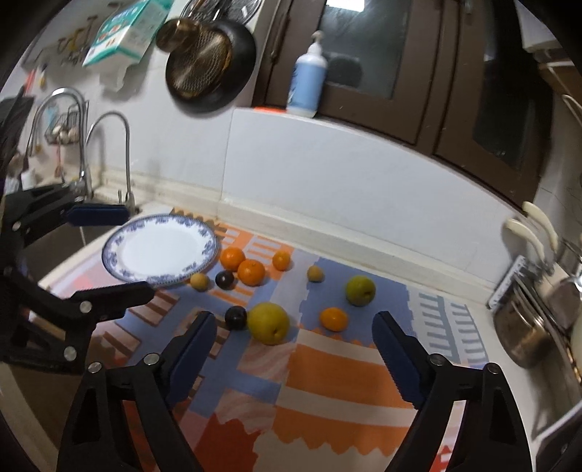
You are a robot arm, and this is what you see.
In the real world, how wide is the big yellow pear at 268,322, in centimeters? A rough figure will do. 5 centimeters, roughly.
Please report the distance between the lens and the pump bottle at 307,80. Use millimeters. About 317 millimeters from the camera.
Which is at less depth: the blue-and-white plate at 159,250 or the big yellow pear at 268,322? The big yellow pear.
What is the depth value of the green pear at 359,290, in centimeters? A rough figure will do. About 32 centimeters.
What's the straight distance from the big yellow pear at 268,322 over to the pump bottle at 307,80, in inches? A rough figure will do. 16 inches
